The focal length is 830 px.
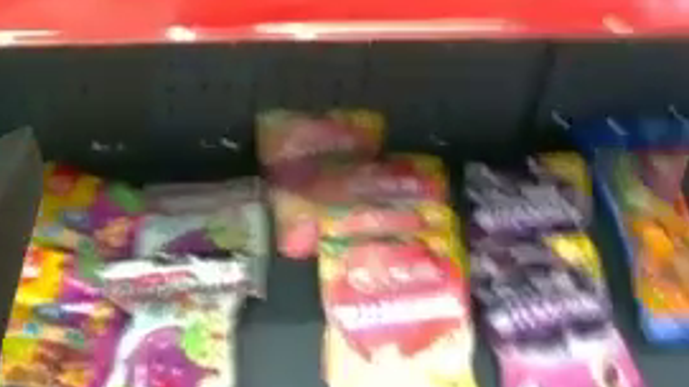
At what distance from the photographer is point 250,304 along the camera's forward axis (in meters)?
0.687

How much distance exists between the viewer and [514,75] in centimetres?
76.8

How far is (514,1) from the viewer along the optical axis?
31.4cm

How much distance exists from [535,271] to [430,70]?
19.8cm

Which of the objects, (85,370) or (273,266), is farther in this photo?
(273,266)

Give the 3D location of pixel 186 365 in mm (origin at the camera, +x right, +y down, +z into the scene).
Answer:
(-117, 127, 613)

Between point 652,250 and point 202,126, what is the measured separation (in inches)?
15.98

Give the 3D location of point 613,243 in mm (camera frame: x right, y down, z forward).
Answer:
(230, 43, 732)

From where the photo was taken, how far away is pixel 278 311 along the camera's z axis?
682mm

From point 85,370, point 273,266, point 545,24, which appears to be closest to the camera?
point 545,24

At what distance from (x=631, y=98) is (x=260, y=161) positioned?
0.354 meters

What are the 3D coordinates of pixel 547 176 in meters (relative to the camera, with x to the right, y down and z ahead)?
(0.185, -0.014, 0.779)

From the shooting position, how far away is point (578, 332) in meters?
0.670

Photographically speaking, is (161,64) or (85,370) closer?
(85,370)

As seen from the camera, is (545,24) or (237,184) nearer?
(545,24)

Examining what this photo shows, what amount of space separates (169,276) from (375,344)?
16.9 cm

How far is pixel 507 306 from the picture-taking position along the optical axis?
68.4 centimetres

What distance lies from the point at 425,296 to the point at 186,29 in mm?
404

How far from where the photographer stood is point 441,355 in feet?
2.110

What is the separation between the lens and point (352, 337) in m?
0.646

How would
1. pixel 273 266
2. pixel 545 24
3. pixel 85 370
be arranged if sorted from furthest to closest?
pixel 273 266 > pixel 85 370 > pixel 545 24

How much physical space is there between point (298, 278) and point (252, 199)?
8.8 cm

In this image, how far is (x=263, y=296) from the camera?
0.680m
